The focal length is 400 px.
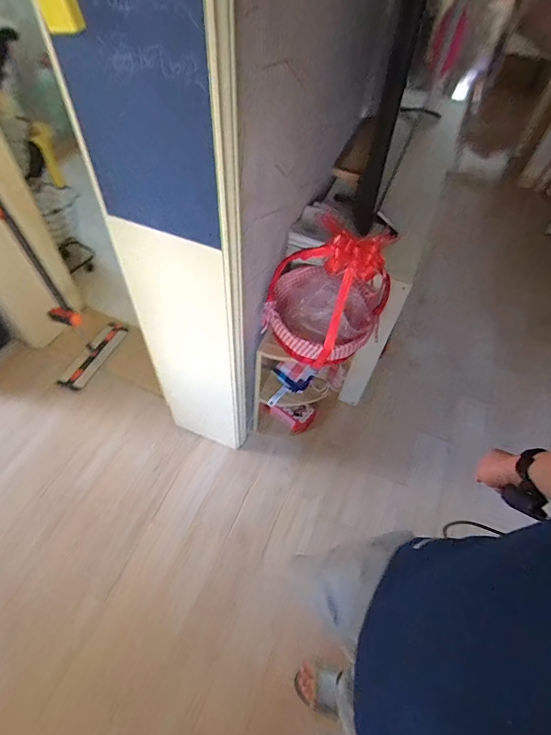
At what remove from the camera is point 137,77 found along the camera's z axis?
665 millimetres

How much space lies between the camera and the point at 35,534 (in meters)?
1.625

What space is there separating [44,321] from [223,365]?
1.016 meters

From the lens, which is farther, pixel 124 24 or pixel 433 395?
pixel 433 395

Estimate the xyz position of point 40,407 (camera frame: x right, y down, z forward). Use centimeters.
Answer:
(-113.2, 19.4, 194.0)

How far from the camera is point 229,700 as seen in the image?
1350mm

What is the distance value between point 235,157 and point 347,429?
1318 mm

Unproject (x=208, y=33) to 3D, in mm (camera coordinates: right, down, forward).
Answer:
(-96, -475, 572)

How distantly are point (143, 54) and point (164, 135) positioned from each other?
0.401ft

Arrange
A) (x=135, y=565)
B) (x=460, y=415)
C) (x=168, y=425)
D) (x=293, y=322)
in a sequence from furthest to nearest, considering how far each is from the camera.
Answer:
1. (x=168, y=425)
2. (x=460, y=415)
3. (x=135, y=565)
4. (x=293, y=322)

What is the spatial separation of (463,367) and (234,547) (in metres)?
1.335

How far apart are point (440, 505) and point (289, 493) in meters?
0.665

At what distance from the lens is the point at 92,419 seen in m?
1.942

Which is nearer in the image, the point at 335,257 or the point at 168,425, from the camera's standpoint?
the point at 335,257

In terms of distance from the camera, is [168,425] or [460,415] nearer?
[460,415]

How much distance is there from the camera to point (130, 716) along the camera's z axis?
1.262 m

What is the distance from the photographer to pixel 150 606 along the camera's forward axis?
4.773 ft

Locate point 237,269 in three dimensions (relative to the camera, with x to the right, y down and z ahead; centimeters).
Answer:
(-9.0, -23.3, 95.8)

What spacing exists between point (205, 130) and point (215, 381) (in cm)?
93.0

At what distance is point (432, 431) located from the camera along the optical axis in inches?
73.75

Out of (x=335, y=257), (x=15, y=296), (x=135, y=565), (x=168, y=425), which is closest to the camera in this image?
(x=335, y=257)

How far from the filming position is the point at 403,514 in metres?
1.710

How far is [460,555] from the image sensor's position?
0.596 m
